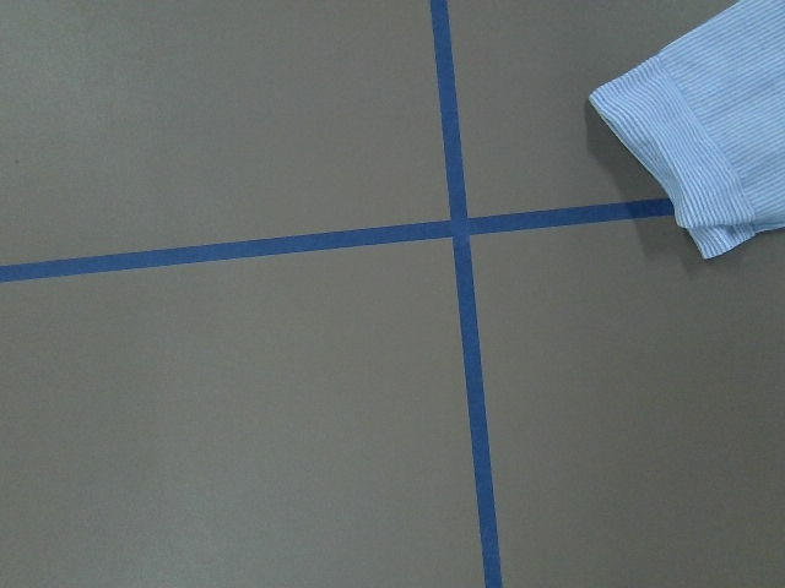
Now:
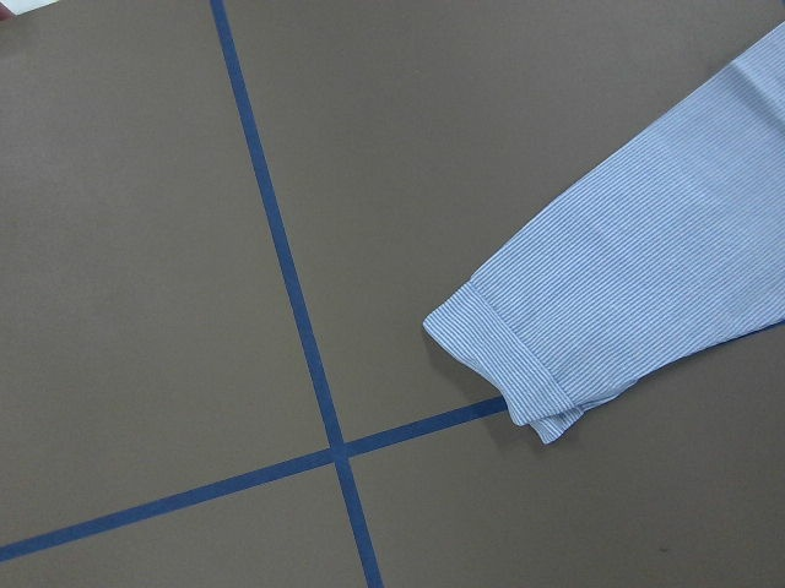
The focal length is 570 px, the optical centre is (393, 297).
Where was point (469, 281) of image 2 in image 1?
[657, 55]
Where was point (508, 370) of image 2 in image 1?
[687, 164]
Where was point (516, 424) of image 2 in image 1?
[682, 226]
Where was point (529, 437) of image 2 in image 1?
[683, 251]
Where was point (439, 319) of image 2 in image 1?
[613, 92]
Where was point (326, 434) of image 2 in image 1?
[449, 205]
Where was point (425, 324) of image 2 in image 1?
[592, 96]
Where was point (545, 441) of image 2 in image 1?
[705, 255]
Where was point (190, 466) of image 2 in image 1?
[287, 210]
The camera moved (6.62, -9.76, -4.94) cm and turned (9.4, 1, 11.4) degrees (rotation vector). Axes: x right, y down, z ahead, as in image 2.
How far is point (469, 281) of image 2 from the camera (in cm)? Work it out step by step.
Match in image 1: (657, 55)
Lens distortion: small
With the camera's turn undone = (657, 55) rotated by (-9.4, -1, -11.4) degrees = (589, 117)
Shift in y = 117 - 281 = -164 px
Pixels from centre = 117 - 297 = -180 px
Depth = (focal length * move down - pixels from centre * move ahead) / shift = (570 * (-9.76) - (-180) * (-4.94)) / (-164) = (-5563.2 - 889.2) / (-164) = -6452.4 / (-164) = 39.3 cm
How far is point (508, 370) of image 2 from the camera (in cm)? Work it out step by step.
Match in image 1: (687, 164)
Lens distortion: small
With the camera's turn undone = (687, 164) rotated by (-9.4, -1, -11.4) degrees = (644, 208)
Shift in y = 208 - 370 = -162 px
Pixels from centre = 208 - 297 = -89 px
Depth = (focal length * move down - pixels from centre * move ahead) / shift = (570 * (-9.76) - (-89) * (-4.94)) / (-162) = (-5563.2 - 439.66) / (-162) = -6002.86 / (-162) = 37.1 cm
